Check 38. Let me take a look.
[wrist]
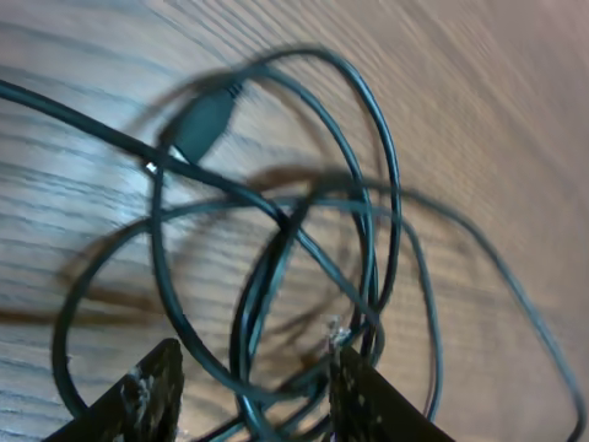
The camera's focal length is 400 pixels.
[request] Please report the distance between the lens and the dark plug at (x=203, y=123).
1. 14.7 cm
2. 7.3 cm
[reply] 1. 14.7 cm
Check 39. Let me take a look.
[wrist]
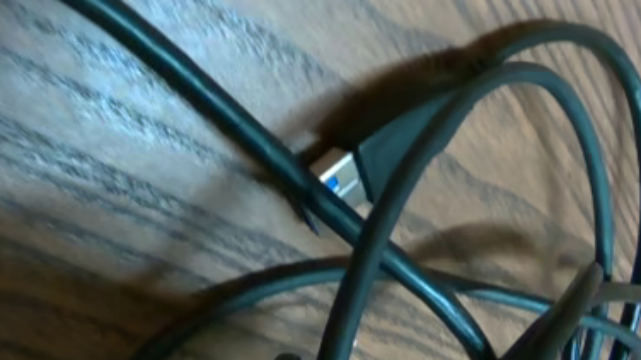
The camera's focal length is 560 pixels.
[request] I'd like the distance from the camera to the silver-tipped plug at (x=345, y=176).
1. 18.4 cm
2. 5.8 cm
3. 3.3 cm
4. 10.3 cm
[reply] 4. 10.3 cm
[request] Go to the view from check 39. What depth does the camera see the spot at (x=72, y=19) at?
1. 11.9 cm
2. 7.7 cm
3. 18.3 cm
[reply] 2. 7.7 cm
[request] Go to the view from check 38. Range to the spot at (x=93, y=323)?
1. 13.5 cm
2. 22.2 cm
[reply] 1. 13.5 cm
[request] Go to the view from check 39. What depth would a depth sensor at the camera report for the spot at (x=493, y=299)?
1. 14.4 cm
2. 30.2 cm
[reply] 1. 14.4 cm
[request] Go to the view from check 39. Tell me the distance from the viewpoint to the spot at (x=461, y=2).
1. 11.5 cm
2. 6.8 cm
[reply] 1. 11.5 cm
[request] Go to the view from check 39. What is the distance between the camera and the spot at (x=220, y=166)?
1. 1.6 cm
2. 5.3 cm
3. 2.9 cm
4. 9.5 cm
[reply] 4. 9.5 cm
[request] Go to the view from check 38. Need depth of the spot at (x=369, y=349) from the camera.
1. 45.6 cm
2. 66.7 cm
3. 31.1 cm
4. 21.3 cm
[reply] 4. 21.3 cm
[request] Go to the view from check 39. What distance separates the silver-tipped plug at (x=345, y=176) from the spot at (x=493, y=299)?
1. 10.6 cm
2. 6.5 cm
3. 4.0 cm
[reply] 2. 6.5 cm
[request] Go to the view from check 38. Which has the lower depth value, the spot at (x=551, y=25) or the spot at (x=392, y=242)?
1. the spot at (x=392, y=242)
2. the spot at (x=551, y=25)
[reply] 1. the spot at (x=392, y=242)
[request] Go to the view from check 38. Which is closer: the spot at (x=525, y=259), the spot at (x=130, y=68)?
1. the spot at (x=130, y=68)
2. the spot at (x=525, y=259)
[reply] 1. the spot at (x=130, y=68)
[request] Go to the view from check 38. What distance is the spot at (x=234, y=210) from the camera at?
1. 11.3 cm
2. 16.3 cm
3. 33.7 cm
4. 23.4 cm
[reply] 2. 16.3 cm
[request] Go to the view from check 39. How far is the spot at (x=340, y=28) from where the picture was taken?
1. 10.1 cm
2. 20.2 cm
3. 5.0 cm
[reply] 1. 10.1 cm
